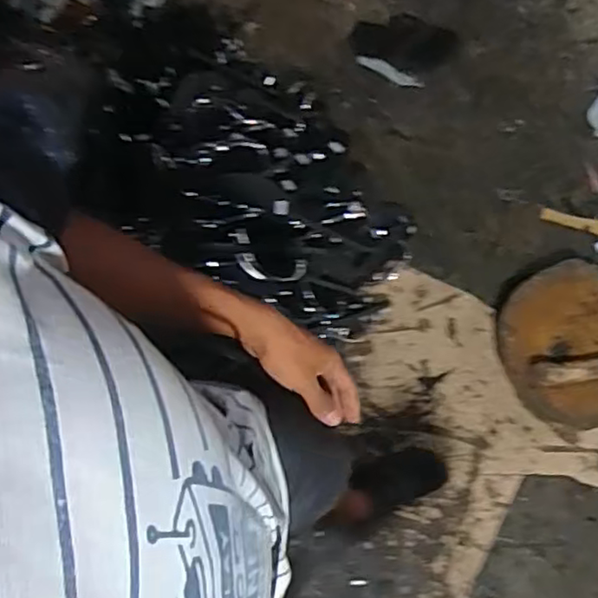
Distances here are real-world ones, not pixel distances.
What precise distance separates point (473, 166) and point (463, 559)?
0.911 meters

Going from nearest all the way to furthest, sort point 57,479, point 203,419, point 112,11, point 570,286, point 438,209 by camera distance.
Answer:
1. point 57,479
2. point 203,419
3. point 570,286
4. point 438,209
5. point 112,11

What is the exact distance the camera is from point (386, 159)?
1.522 m

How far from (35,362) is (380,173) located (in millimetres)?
1351

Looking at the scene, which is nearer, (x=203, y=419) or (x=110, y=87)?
(x=203, y=419)

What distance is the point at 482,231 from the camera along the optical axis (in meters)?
1.466

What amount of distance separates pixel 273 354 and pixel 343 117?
108.8 centimetres

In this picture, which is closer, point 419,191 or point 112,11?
point 419,191

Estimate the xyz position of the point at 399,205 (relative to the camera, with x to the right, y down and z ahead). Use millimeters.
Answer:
(242, -214, 1488)

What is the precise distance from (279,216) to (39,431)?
0.939m

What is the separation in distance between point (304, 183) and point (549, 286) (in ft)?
1.872

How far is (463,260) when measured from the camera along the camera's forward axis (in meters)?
1.453

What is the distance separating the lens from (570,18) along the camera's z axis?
1.579 m

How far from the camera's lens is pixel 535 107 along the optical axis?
1.526 m

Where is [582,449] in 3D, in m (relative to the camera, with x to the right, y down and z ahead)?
(0.632, 0.334, 1.293)

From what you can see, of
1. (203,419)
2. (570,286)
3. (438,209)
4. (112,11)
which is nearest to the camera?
(203,419)

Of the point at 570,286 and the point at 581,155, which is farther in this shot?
the point at 581,155

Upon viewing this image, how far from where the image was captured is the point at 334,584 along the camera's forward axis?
4.185ft

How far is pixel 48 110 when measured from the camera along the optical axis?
1.482m

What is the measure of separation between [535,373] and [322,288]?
1.564 feet

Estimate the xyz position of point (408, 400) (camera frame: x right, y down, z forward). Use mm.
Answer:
(249, 230, 1369)

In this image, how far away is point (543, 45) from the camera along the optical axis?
5.164 ft

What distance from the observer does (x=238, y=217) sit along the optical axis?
43.91 inches
